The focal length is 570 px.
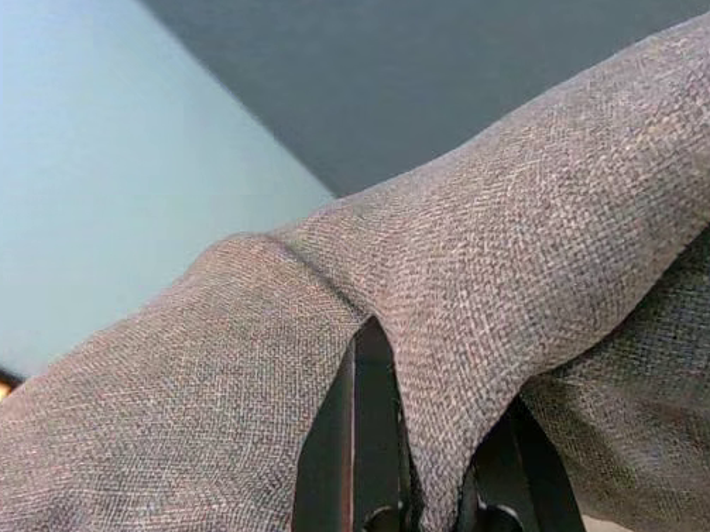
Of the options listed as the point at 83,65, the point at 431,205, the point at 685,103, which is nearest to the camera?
the point at 685,103

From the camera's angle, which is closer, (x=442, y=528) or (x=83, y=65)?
(x=442, y=528)

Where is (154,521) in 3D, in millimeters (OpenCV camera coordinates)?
(-33, 42, 95)

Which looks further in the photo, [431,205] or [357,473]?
[431,205]

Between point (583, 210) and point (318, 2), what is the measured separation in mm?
348

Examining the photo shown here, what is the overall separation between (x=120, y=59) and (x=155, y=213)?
13.5cm

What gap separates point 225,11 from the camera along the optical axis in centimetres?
38.0

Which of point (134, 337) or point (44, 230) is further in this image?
point (44, 230)

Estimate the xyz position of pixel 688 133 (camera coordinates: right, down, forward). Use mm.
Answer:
(37, -15, 62)

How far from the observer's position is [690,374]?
0.08 m

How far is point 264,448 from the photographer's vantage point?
0.10 meters

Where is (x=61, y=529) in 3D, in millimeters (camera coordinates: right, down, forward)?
(-51, 46, 101)

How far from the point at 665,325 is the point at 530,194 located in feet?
0.09

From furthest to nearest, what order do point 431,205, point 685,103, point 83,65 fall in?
point 83,65, point 431,205, point 685,103

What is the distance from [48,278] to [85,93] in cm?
18.4

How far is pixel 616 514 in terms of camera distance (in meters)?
0.11

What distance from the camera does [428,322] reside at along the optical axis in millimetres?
75

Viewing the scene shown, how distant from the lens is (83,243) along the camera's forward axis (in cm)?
52.6

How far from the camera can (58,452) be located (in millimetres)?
107

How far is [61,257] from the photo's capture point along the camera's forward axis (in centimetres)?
53.0

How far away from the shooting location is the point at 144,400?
10.9 cm

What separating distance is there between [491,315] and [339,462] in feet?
0.09

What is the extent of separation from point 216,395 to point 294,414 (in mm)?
16
